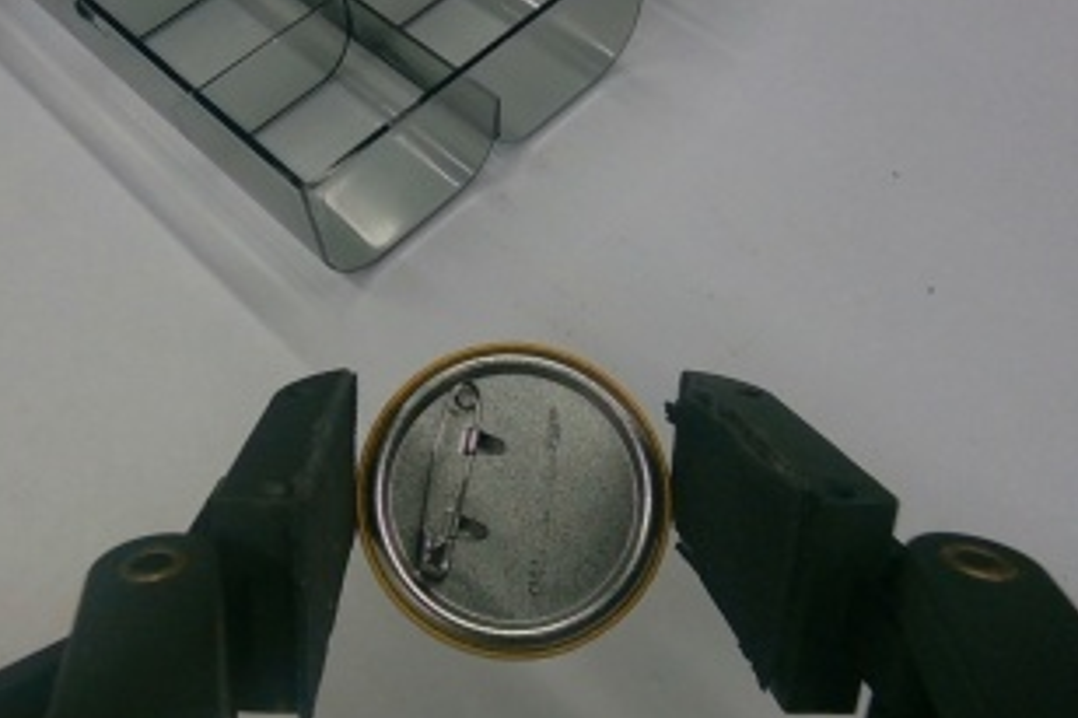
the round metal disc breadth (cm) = 4
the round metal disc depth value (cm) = 10
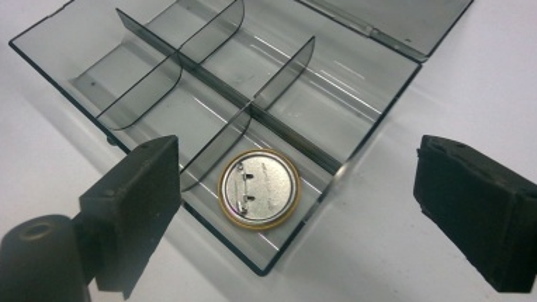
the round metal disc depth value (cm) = 16
